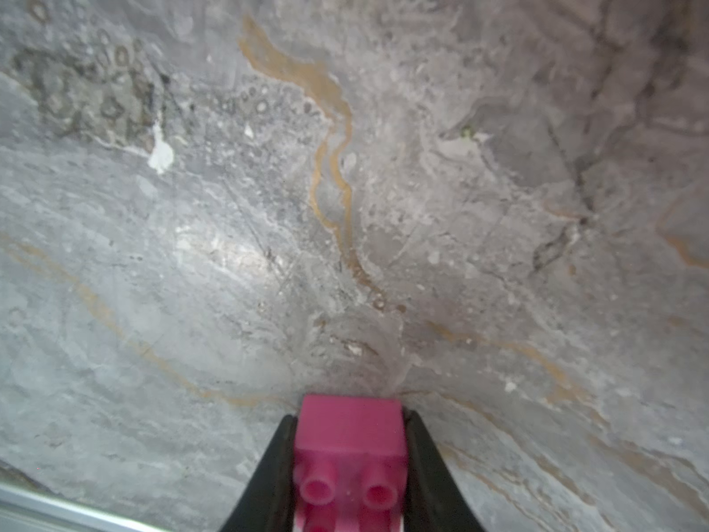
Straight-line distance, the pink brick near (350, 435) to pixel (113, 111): 10.3 centimetres.
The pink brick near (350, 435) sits 8.5 centimetres from the camera.
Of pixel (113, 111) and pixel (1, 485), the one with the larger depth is pixel (1, 485).
